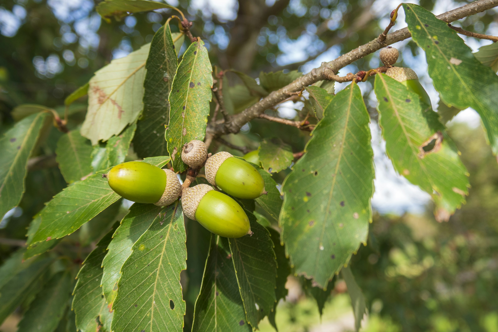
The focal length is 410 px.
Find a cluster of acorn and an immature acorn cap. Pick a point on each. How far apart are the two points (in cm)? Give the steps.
Cluster of acorn: at (199, 194), depth ≈ 14.2 cm
Immature acorn cap: at (169, 189), depth ≈ 14.2 cm
Offset across the image ≈ 1.1 cm
Depth offset = 14.2 - 14.2 = 0.0 cm
Total distance = √(offset across the image² + depth offset²) = √(1.1² + 0.0²) = 1.1 cm
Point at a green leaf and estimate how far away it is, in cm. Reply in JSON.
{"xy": [330, 190], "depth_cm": 12.6}
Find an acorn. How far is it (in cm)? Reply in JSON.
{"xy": [144, 183], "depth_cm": 13.5}
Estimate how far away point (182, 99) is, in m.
0.145
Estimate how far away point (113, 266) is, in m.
0.140
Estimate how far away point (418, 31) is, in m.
0.132
